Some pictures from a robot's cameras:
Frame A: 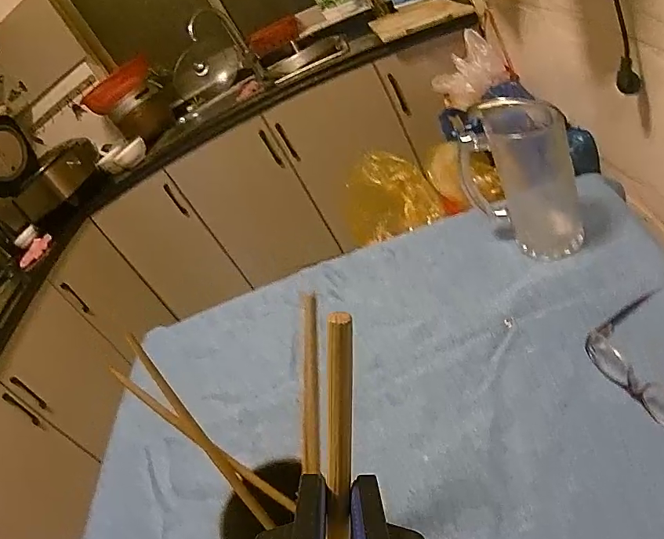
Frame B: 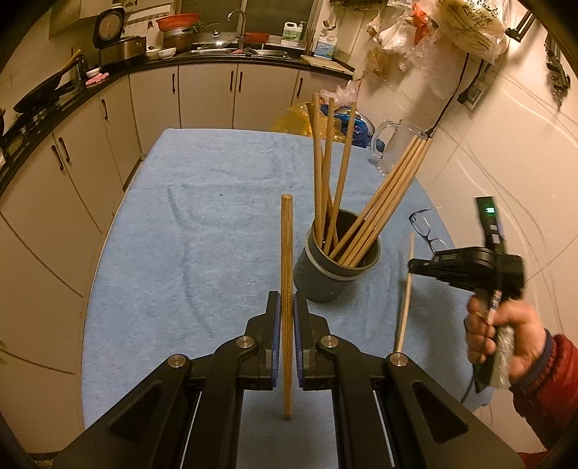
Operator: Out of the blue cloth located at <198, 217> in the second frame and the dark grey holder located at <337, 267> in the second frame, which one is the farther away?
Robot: The blue cloth
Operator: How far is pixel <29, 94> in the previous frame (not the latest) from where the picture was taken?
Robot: 1.72 m
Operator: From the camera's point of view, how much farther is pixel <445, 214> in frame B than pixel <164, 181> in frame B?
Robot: 0.23 m
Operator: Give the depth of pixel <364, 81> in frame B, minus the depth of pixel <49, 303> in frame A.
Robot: -0.28 m
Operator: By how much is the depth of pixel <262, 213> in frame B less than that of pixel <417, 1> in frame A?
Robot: 1.15 m
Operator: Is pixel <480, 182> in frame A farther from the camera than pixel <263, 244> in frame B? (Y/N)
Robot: Y
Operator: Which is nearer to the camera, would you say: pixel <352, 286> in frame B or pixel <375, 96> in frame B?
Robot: Pixel <352, 286> in frame B
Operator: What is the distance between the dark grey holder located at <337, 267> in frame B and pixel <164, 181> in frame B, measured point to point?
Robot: 0.33 m
